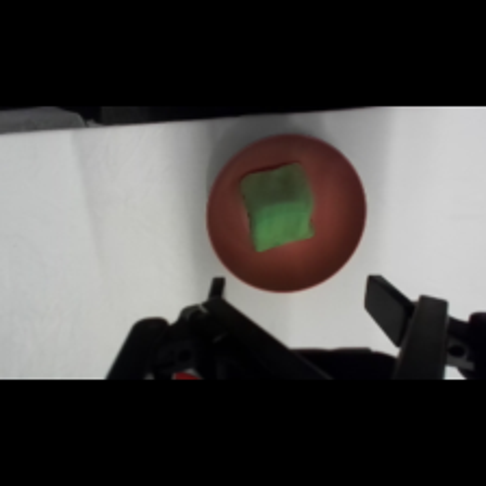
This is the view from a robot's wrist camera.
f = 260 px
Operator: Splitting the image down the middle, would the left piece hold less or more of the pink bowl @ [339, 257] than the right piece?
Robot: less
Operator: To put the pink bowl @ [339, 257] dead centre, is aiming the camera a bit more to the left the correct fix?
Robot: no
